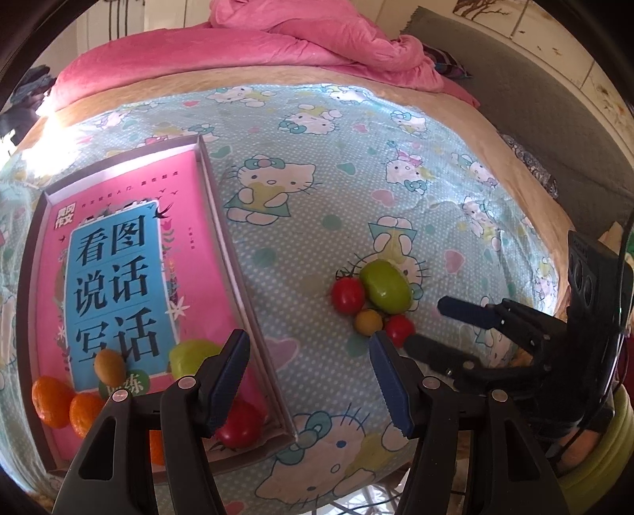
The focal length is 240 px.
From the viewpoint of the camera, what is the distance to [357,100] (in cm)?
44.0

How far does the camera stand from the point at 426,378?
7.7 cm

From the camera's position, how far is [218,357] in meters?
0.090

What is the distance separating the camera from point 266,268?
206mm

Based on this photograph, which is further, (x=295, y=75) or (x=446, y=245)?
(x=295, y=75)

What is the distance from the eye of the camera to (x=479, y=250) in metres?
0.280

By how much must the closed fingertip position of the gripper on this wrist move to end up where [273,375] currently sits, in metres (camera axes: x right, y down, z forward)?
(-0.023, 0.029, 0.007)

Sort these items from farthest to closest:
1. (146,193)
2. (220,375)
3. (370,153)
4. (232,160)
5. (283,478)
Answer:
(370,153), (232,160), (146,193), (283,478), (220,375)

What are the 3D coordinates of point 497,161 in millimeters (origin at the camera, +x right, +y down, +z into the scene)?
(540, -322, 508)

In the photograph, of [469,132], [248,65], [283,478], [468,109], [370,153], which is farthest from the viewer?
[468,109]

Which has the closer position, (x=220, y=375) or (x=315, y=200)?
(x=220, y=375)

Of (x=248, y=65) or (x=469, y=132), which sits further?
(x=469, y=132)

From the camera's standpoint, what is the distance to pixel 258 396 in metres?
0.150

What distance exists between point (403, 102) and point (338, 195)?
528 mm

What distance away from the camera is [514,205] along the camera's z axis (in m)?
0.381

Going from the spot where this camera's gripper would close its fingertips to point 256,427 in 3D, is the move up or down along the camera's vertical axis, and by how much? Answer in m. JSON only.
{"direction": "down", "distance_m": 0.061}

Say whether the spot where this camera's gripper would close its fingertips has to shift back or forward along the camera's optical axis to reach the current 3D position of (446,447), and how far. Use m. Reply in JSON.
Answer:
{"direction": "back", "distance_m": 0.084}

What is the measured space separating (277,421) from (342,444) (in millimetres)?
57

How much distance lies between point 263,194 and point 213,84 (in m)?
0.344

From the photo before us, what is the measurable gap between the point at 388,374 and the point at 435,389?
0.021 meters

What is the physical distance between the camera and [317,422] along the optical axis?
0.514 feet

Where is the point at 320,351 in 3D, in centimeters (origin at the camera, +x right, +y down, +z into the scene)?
(0.6, 6.3, 18.7)

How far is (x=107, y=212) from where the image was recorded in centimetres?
18.3

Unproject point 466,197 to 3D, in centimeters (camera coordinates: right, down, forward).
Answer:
(26.8, -12.8, 35.1)

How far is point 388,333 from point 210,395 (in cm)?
16.0

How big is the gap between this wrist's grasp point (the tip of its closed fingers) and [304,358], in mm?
60

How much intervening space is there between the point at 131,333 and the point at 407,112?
0.622m
